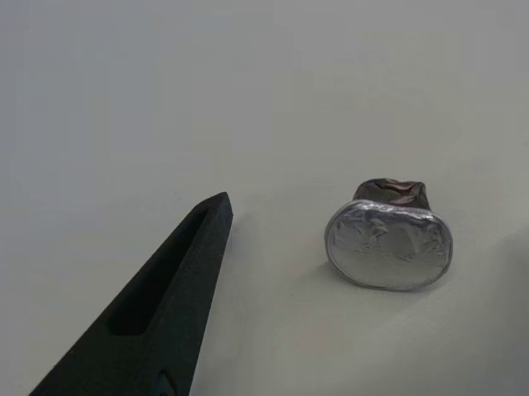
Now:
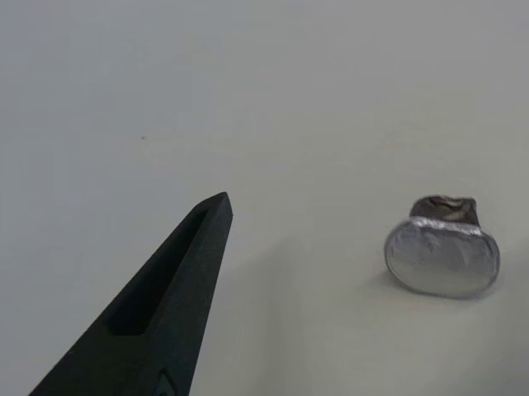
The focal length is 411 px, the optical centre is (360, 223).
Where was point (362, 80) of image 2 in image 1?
[301, 54]
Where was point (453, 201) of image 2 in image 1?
[400, 185]
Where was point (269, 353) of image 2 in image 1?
hidden
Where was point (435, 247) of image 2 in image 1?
[382, 233]
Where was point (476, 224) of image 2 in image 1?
[426, 208]
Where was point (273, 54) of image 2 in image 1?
[199, 19]
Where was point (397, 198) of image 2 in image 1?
[339, 182]
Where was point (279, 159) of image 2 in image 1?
[204, 136]
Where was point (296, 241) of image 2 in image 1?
hidden
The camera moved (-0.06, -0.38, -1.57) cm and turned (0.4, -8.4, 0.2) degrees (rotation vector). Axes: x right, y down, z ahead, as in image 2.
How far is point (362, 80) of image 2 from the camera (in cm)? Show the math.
In image 1: (301, 54)
Lens distortion: small
With the camera's turn undone = (301, 54) rotated by (-0.4, 8.4, -0.2) degrees = (361, 59)
Parallax in y = 59 - 80 = -21 px
Pixels from centre = 59 - 223 = -164 px
Depth = (focal length × move down - pixels from centre × move ahead) / parallax = (411 × (-0.38) - (-164) × (-1.57)) / (-21) = (-156.18 - 257.48) / (-21) = -413.66 / (-21) = 19.7 cm
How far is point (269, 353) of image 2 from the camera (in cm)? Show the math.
In image 1: hidden, so can't triangulate
Depth ≈ 14.2 cm
